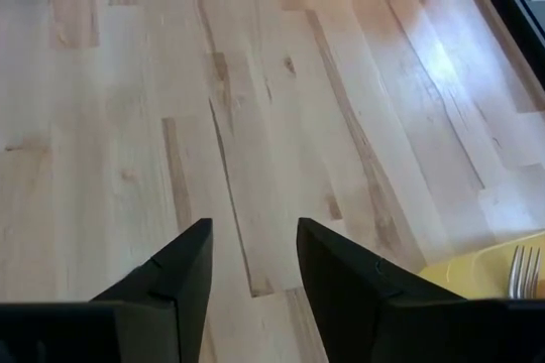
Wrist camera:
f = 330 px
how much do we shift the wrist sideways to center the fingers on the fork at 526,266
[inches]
From here, 9.2 in right.

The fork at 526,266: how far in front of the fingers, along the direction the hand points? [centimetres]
About 13.3 cm, forward only.

